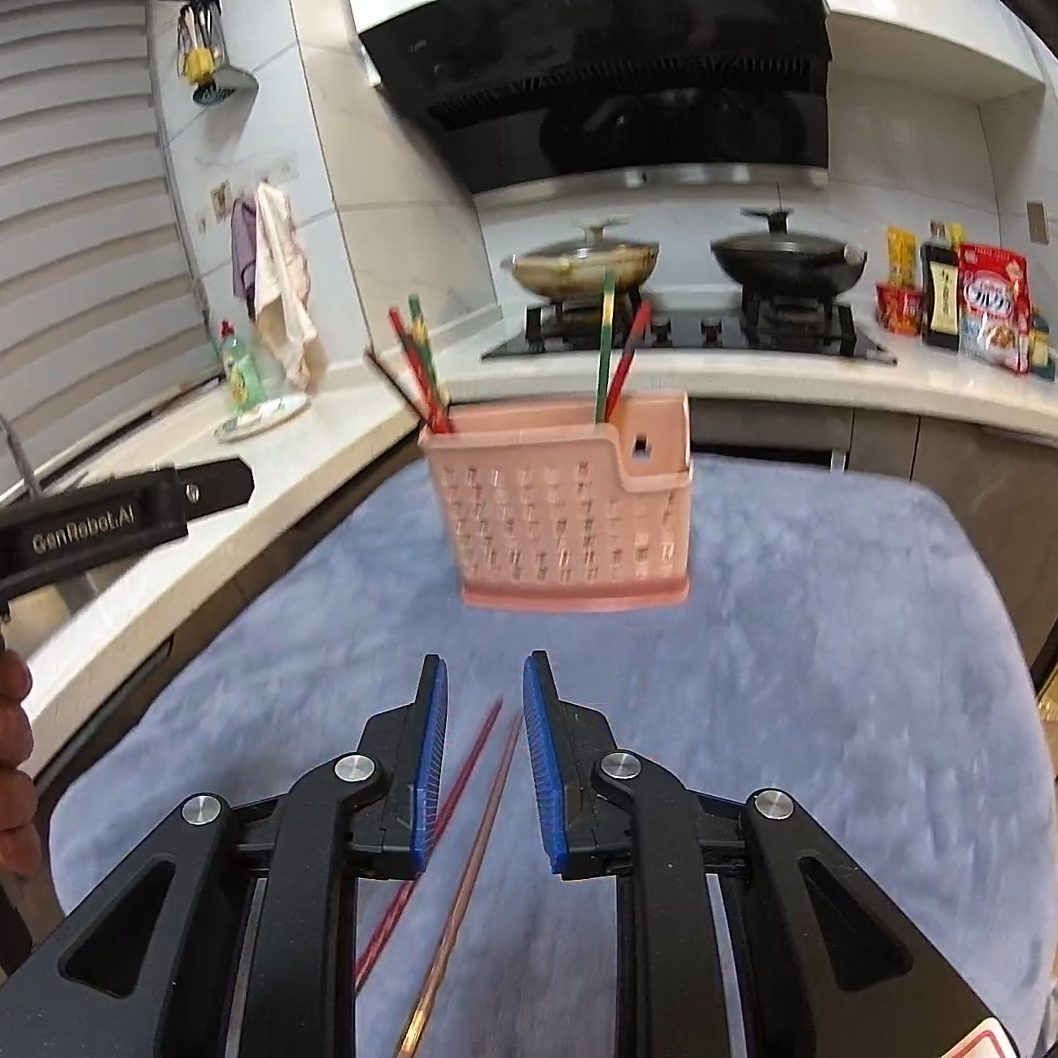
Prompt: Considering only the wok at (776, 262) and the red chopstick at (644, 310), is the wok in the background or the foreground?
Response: the background

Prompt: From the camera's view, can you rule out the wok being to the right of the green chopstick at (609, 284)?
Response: no

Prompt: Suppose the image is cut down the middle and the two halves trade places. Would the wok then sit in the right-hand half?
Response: no

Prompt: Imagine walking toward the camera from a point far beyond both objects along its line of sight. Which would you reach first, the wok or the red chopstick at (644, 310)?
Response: the wok

